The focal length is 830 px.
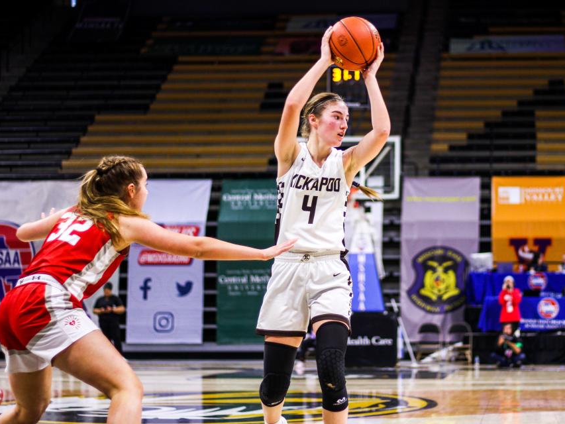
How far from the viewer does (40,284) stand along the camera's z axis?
3586 mm

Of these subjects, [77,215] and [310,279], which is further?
[310,279]

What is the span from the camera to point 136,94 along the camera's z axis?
2187cm

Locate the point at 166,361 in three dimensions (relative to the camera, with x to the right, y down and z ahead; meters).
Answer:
(-2.32, 2.99, 16.55)

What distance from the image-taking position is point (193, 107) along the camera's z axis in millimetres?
21067

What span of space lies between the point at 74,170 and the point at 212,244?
16097 millimetres

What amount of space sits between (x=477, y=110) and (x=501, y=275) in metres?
5.95

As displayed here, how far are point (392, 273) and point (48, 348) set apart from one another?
14563 mm

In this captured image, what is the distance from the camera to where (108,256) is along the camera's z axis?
3741mm

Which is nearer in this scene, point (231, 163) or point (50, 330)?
point (50, 330)

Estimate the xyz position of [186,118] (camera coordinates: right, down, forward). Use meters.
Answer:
(-2.41, -2.34, 20.76)

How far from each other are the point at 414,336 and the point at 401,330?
271 mm

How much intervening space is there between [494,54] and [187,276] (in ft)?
35.3

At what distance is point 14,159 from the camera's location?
1972 cm

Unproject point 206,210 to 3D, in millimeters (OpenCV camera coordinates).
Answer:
(-1561, -34, 17088)

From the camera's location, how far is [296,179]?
4.66 metres

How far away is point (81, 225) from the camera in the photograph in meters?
3.71

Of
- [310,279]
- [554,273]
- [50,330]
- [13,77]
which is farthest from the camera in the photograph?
[13,77]

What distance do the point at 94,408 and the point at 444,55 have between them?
17.0 metres

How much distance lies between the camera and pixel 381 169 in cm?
1702

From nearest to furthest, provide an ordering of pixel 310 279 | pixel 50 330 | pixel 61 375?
pixel 50 330, pixel 310 279, pixel 61 375

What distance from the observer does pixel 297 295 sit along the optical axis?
4.55 meters

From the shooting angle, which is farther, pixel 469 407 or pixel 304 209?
pixel 469 407
